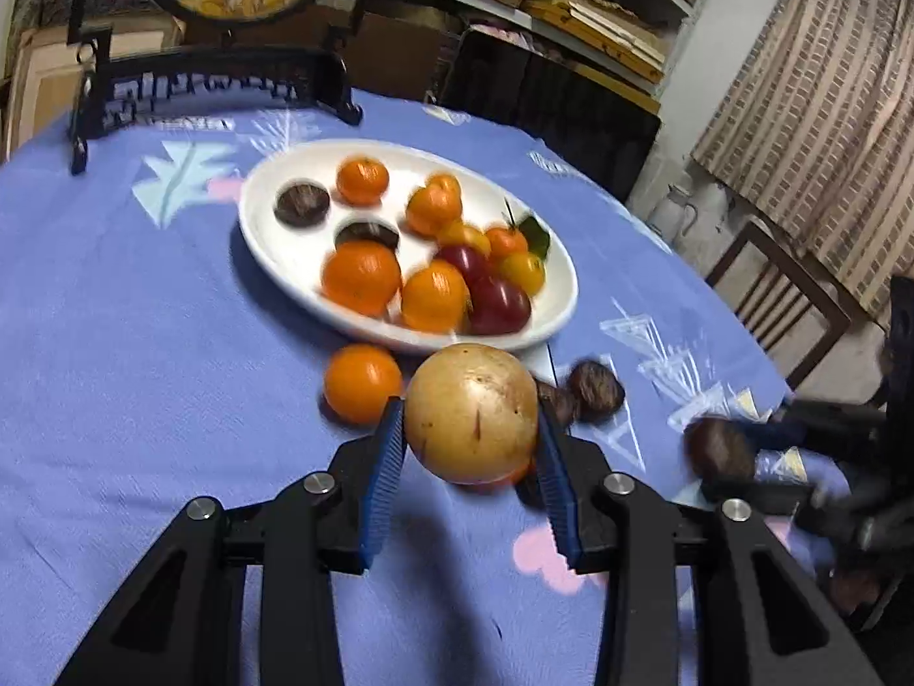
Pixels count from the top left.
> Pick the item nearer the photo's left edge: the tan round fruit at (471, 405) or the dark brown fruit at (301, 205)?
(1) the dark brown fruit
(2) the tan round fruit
1
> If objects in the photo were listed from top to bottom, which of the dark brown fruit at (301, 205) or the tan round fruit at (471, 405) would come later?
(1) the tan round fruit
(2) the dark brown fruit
1
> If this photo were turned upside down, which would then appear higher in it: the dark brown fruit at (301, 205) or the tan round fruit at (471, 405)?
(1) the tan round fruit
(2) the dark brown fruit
1
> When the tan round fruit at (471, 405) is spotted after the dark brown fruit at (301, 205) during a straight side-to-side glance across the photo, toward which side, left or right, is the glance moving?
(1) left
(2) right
2
